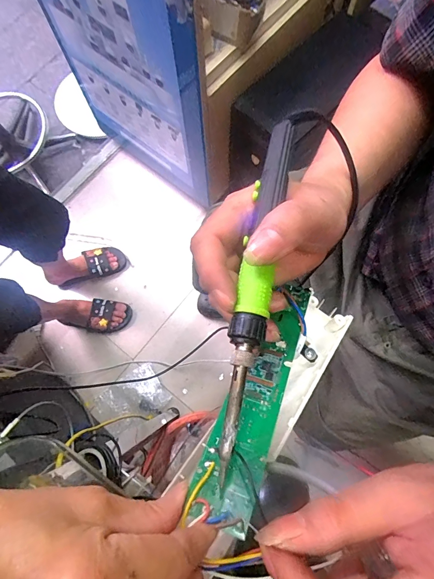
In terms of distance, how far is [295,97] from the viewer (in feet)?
3.147

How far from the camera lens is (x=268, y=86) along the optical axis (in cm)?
85.5

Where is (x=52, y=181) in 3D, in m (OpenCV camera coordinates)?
(-0.756, -0.497, 1.559)

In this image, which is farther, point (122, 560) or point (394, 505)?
point (394, 505)

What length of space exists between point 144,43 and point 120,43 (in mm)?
102

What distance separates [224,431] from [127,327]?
0.988 metres

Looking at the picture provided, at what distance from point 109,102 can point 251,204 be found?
1.122 meters

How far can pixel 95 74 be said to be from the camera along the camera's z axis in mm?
1044

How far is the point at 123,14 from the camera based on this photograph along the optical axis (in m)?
0.663

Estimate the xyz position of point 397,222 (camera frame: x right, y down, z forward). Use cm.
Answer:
(21.8, -8.0, 41.0)

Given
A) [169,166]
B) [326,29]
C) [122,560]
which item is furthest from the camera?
[169,166]

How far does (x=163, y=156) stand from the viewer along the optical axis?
1079mm

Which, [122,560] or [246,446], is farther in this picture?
[246,446]

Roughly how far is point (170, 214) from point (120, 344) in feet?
2.042

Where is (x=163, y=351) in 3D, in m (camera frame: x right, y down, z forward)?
(-0.170, 0.197, 1.082)

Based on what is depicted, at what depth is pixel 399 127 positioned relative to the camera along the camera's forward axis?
1.072ft

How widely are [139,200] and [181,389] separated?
81.0 centimetres

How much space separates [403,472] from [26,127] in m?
1.856

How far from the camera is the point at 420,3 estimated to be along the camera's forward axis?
287 millimetres

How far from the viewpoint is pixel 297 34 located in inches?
32.67

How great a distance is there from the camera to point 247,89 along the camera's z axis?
81.6 centimetres

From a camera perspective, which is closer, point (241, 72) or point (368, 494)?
point (368, 494)

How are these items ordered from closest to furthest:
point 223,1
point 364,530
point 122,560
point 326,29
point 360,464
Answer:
point 122,560
point 364,530
point 360,464
point 223,1
point 326,29
